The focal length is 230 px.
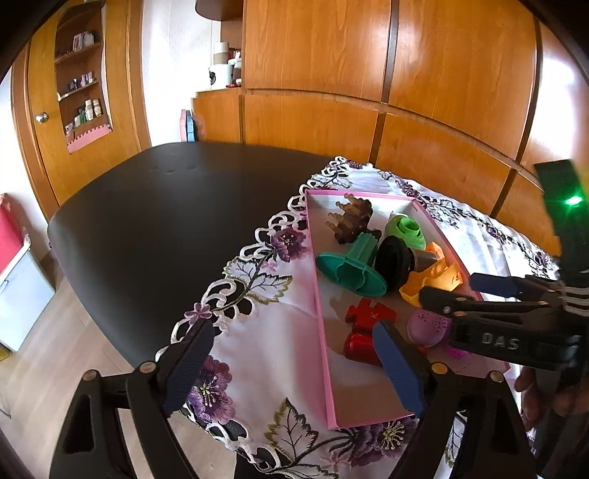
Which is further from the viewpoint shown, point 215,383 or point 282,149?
point 282,149

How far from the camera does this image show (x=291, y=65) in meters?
0.421

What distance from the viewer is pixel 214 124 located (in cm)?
64.4

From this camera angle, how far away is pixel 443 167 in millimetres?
446

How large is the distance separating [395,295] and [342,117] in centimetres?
46.6

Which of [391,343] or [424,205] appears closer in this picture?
[391,343]

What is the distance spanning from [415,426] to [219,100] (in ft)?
2.793

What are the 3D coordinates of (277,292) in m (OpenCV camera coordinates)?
(-0.016, 0.036, 0.232)

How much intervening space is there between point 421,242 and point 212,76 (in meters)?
0.825

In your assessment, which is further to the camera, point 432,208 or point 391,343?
point 432,208

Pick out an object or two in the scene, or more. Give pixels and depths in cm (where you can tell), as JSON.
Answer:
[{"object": "pink-rimmed box", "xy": [322, 313]}, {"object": "cloth", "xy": [258, 295], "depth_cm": 22.9}, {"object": "black table", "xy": [166, 221], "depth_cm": 32.1}]

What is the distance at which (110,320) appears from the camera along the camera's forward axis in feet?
0.657

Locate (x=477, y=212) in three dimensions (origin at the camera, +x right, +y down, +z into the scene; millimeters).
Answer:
(448, -110, 408)

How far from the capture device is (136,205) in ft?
1.188

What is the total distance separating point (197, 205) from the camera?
0.353 metres

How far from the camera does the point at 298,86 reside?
0.458 meters

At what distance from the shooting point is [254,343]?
18.9 centimetres

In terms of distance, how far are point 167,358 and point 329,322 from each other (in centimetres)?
15.8
